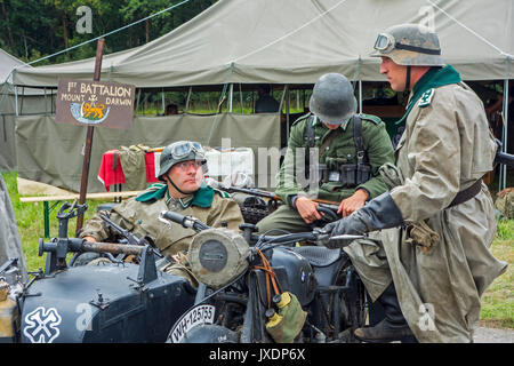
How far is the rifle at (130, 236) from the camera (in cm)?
383.0
